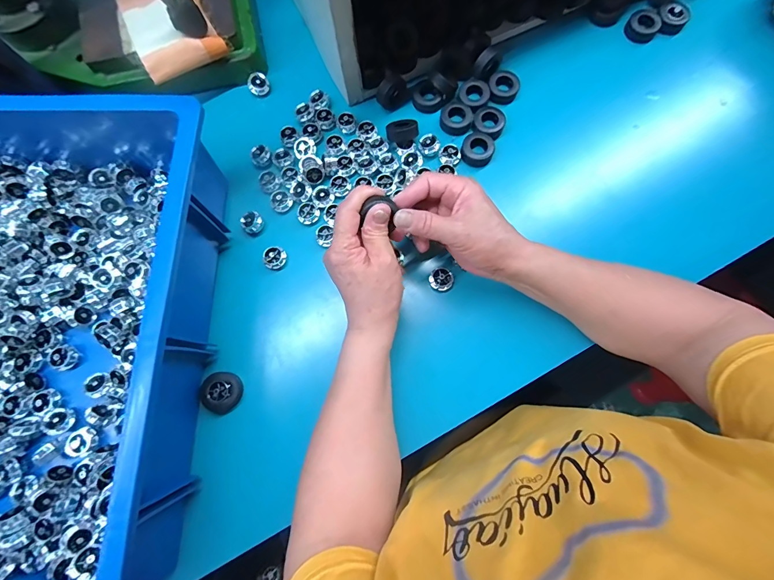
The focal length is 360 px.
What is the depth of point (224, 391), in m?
0.358
